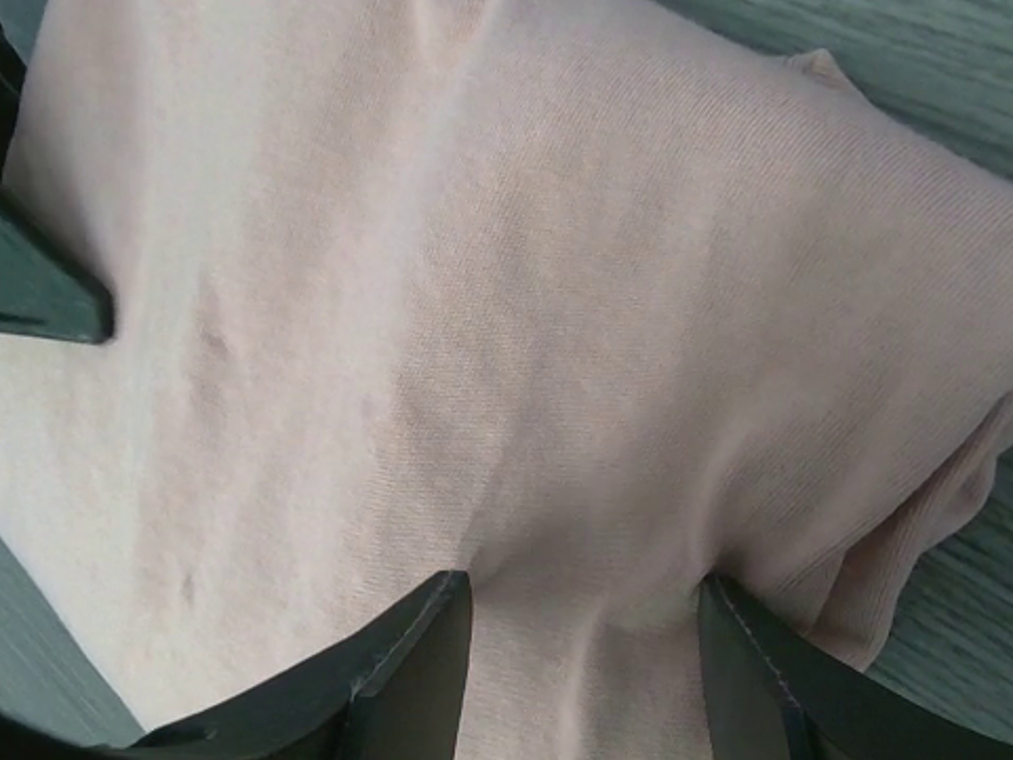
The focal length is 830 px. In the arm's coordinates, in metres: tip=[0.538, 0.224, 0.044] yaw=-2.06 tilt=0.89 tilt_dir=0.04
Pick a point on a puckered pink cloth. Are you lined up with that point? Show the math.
Puckered pink cloth: pixel (508, 264)
Where the gripper would land if lowered vertically: (579, 593)
Gap right in the picture: about -0.008 m
Gap up in the picture: about 0.057 m
Picture right, in the arm's axes = (cos(yaw), sin(yaw)) = (cos(-2.06), sin(-2.06)) = (-0.470, -0.883)
Picture up, in the arm's axes = (-sin(yaw), cos(yaw)) = (0.883, -0.470)
Move = gap right * picture right + gap up * picture up = -0.008 * (-0.470, -0.883) + 0.057 * (0.883, -0.470) = (0.054, -0.020) m
Target = tip + move = (0.538, 0.224) + (0.054, -0.020) = (0.592, 0.204) m
Length of the move = sqrt(0.054^2 + (-0.020)^2) = 0.058 m
Lined up (within 0.02 m)? 0.058 >= 0.02, so no
